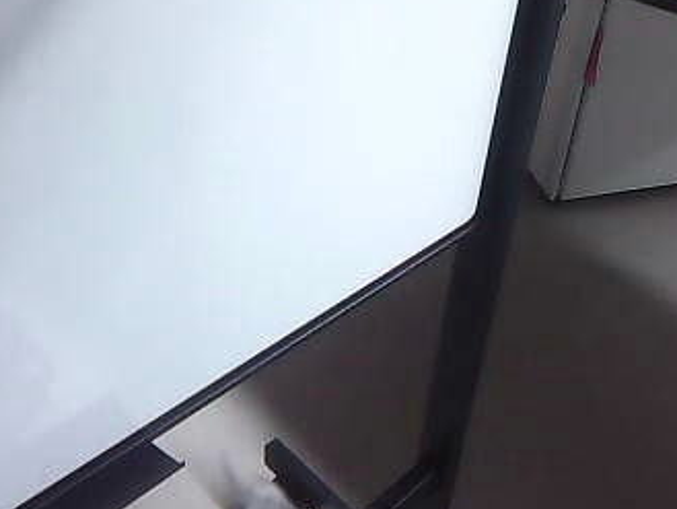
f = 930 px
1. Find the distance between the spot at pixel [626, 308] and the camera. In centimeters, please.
166.4 centimeters
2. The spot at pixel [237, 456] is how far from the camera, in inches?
55.6 inches
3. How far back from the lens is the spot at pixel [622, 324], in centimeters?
163.3 centimeters
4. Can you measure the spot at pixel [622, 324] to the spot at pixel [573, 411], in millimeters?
229 millimeters
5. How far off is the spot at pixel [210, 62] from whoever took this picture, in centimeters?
46.1 centimeters
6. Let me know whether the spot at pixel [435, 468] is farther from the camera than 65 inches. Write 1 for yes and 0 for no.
0
